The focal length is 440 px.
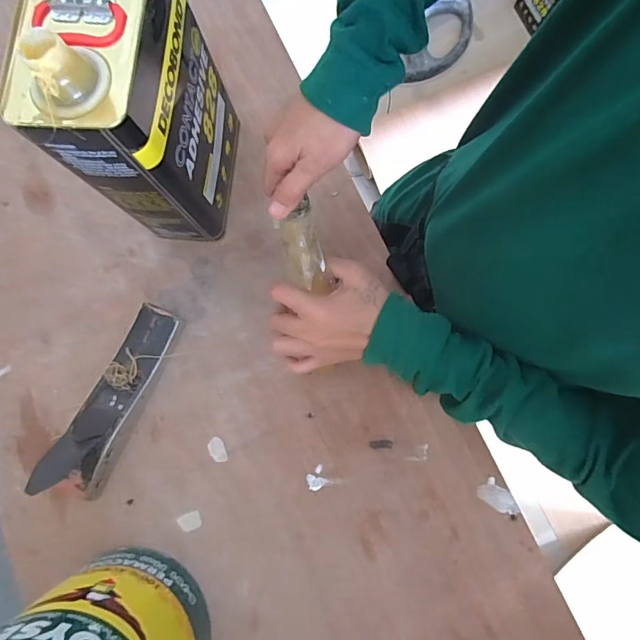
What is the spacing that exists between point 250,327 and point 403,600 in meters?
0.319

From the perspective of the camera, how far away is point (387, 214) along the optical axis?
0.590 meters

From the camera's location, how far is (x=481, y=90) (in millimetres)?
1310

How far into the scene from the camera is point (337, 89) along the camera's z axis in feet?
1.019

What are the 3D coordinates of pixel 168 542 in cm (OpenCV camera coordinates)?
(-15.6, 22.7, 48.2)

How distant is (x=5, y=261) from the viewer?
528 mm

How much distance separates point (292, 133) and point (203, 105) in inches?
4.95

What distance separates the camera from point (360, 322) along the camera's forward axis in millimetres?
400

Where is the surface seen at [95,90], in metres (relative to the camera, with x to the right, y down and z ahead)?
(-0.146, -0.151, 0.282)

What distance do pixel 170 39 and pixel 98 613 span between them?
1.448 feet

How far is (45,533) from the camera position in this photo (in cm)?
48.5

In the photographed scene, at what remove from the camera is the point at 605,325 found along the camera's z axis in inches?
9.82

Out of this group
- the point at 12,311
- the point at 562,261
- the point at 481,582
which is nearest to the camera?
the point at 562,261

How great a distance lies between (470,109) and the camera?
132.4 cm

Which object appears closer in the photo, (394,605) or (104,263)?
(394,605)

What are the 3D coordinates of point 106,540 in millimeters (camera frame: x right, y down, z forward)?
(-220, 224, 482)

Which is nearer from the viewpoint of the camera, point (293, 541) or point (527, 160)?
point (527, 160)

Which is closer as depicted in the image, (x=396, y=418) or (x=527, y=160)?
(x=527, y=160)

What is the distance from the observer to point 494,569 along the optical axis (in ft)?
1.505

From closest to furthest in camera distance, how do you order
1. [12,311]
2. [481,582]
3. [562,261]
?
[562,261], [481,582], [12,311]

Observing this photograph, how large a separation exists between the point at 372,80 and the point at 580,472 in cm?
34.7

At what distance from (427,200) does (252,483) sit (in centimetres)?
36.5

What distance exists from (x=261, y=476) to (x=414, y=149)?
1.197 meters
